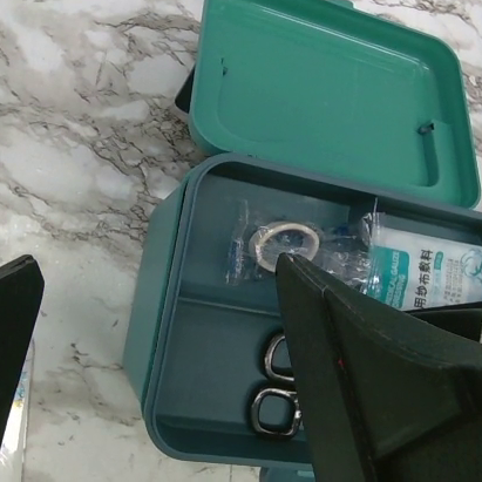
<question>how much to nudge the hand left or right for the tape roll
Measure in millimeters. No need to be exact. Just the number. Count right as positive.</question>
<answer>55</answer>
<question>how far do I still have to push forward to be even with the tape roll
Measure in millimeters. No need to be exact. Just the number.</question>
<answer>69</answer>
